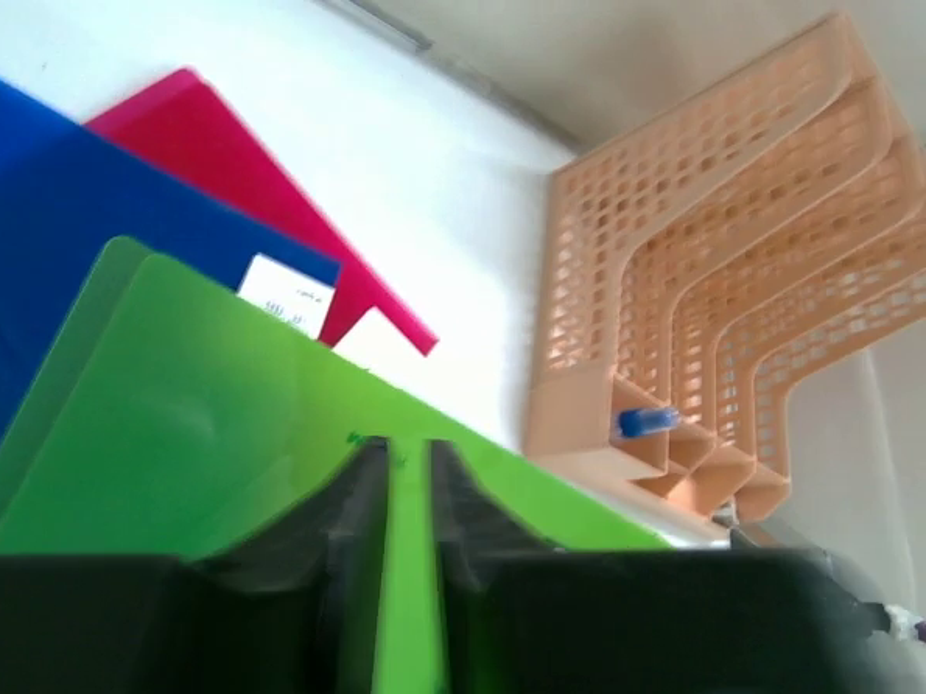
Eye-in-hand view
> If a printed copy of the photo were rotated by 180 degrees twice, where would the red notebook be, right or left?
left
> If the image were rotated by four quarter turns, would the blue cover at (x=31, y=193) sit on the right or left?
left
